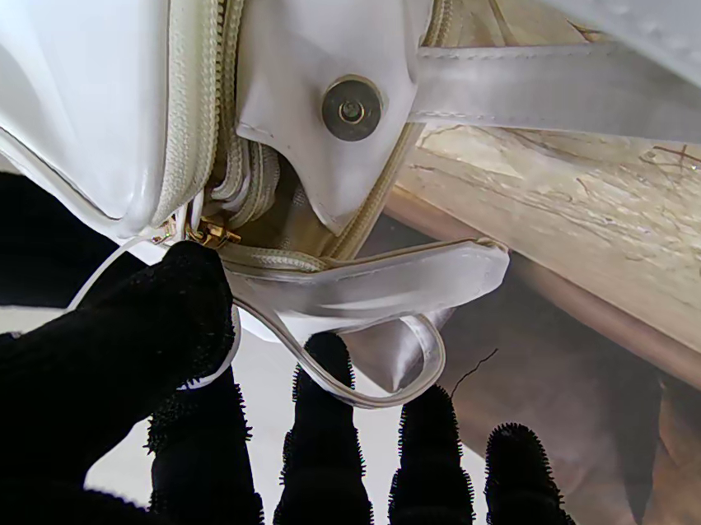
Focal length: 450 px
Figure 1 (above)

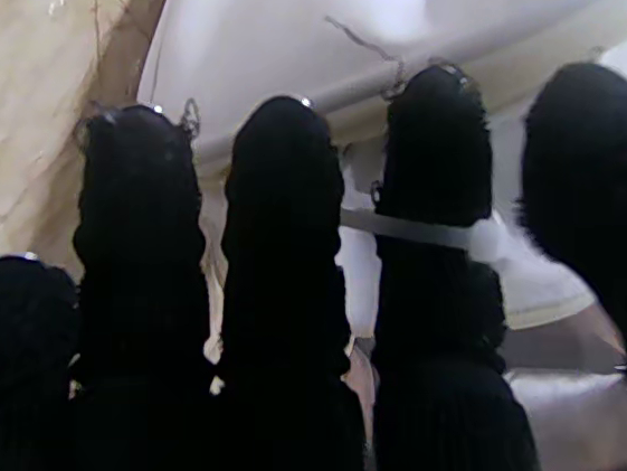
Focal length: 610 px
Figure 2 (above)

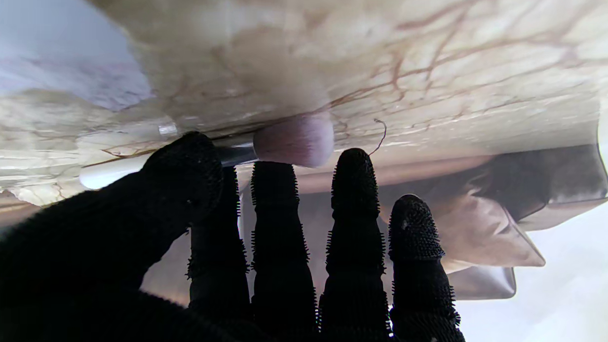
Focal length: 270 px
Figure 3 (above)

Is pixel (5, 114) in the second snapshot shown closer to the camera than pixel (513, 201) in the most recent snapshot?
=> yes
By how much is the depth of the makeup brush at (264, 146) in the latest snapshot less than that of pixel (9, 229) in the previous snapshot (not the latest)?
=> 0.058 m
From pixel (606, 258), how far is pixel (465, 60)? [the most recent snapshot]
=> 0.554 m
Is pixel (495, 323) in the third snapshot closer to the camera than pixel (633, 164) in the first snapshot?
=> no
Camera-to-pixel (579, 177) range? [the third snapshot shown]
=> 0.421 m
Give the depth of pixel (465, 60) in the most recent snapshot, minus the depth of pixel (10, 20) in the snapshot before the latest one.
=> -0.093 m
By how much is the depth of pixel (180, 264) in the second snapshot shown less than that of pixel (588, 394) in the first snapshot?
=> 0.385 m
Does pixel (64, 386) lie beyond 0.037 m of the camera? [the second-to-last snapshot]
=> yes
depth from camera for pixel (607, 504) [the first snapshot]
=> 0.449 m
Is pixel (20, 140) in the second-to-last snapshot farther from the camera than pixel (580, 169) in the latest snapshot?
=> no
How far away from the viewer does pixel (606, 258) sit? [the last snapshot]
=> 0.394 m
